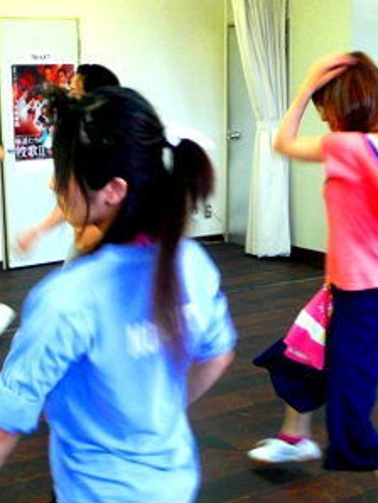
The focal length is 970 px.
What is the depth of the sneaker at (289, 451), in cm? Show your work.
Opposite edges: (247, 452), (321, 452)
Physical size across the view ~ 27.8 cm
Apparent size = 321 - 247 = 74 px
Depth = focal length * physical size / apparent size = 970 * 27.8 / 74 = 364.4 cm
